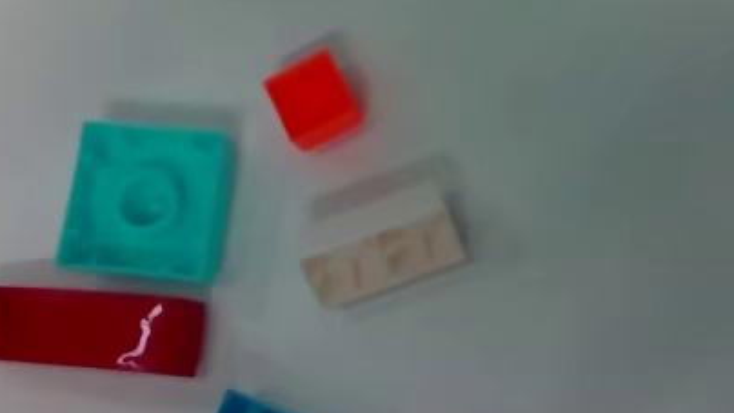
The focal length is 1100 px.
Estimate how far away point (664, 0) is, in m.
0.234
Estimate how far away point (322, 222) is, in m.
0.232
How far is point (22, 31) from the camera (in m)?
0.255
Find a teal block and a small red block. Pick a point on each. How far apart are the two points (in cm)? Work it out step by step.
Teal block: at (148, 201), depth ~ 22.9 cm
Small red block: at (317, 95), depth ~ 22.9 cm
Gap across the image ~ 4.1 cm
Depth gap = 22.9 - 22.9 = 0.0 cm
Total distance = sqrt(gap across the image**2 + depth gap**2) = sqrt(4.1**2 + 0.0**2) = 4.1 cm
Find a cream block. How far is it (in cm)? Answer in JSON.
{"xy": [384, 246], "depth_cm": 22.7}
